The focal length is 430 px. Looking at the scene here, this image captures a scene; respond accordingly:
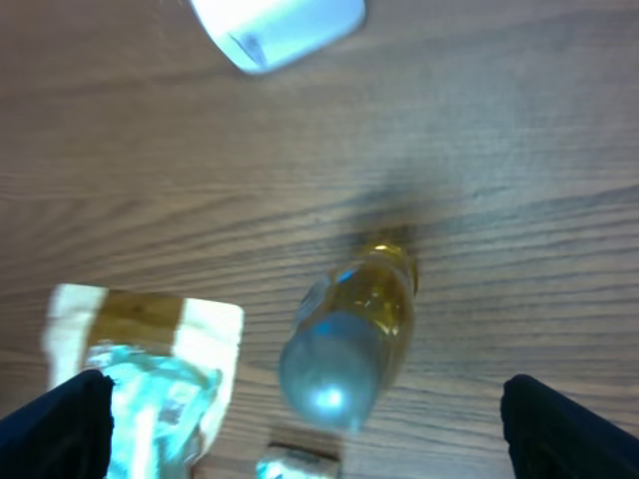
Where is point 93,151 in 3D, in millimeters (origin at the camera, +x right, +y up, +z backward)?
(-177, 70, -336)

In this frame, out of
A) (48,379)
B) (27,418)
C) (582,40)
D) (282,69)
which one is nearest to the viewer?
(27,418)

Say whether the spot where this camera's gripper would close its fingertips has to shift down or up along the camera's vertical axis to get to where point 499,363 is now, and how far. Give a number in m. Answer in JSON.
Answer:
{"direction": "down", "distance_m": 0.044}

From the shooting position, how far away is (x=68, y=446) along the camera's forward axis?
7.9cm

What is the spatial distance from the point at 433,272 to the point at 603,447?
21.6cm

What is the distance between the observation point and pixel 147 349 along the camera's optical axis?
309mm

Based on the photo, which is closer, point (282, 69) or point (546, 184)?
point (546, 184)

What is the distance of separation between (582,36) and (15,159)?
16.72 inches

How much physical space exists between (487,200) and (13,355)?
39.6 centimetres

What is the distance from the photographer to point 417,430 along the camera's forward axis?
284 mm

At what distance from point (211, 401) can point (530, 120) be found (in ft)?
0.926

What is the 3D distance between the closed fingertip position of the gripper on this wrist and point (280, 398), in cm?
22.7

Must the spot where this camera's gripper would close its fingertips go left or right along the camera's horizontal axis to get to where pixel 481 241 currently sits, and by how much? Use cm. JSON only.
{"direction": "right", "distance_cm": 10.2}

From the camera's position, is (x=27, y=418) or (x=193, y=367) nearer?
(x=27, y=418)

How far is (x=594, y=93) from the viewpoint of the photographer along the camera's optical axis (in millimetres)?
252

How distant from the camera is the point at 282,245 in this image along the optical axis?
30.1 cm

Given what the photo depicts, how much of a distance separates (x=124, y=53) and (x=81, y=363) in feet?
0.768

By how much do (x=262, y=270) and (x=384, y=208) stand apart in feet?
0.313

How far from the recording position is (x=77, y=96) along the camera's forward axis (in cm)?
33.8

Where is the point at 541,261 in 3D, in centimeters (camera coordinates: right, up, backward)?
(13.5, -1.3, -26.2)

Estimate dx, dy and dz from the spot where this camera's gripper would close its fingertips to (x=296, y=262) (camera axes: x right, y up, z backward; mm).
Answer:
(-16, 18, -205)

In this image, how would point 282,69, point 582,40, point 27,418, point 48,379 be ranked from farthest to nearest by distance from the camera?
point 48,379
point 282,69
point 582,40
point 27,418

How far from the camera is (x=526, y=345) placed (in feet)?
0.872

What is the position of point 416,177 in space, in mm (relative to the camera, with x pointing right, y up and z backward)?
(62, 40, -278)

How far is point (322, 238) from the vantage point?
29.4 centimetres

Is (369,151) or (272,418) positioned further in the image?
(272,418)

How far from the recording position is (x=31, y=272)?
35.5 centimetres
